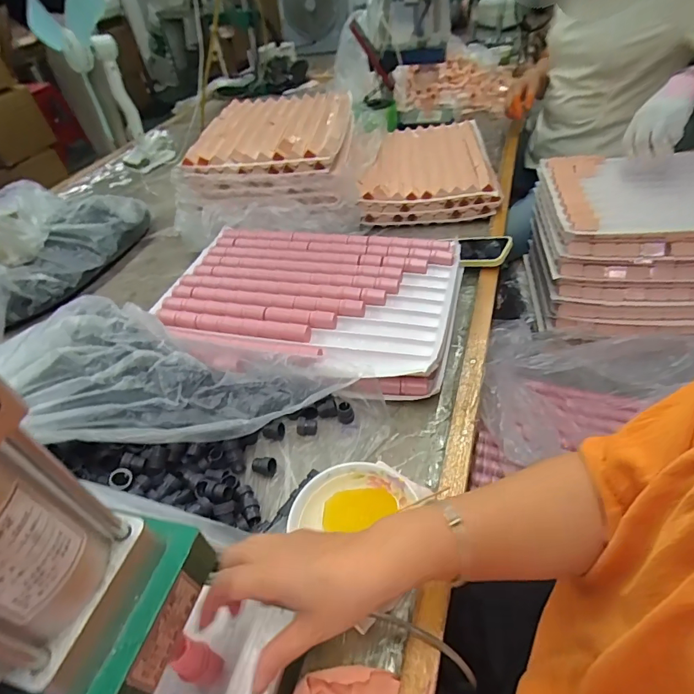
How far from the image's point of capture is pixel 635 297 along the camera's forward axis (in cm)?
81.5

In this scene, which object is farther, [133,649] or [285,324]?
[285,324]

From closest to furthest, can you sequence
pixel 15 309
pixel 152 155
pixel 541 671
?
1. pixel 541 671
2. pixel 15 309
3. pixel 152 155

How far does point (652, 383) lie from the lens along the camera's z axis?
0.79 meters

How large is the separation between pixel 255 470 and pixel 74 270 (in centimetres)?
59.2

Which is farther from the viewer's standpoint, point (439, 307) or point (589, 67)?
point (589, 67)

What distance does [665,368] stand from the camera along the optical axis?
0.81 meters

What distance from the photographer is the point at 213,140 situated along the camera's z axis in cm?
89.6

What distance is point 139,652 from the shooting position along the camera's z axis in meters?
0.20

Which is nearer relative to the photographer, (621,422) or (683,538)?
(683,538)

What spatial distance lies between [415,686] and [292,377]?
0.34 metres

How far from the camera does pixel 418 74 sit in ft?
4.21

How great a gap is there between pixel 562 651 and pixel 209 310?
0.57m

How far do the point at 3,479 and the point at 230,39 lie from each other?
6.761ft

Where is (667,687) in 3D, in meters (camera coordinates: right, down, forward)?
(0.162, 0.172, 0.211)

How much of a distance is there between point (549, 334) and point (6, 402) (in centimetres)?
91.2

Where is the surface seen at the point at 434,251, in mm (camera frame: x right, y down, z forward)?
(140, -149, 704)

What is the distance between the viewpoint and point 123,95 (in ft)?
3.98

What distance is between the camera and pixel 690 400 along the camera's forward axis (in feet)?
0.93

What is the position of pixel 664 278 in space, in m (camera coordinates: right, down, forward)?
(0.571, -0.121, 0.783)

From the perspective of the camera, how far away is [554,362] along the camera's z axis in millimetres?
819

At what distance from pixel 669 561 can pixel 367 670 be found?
0.834ft

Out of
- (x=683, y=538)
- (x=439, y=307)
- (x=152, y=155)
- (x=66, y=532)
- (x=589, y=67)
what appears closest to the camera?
(x=66, y=532)
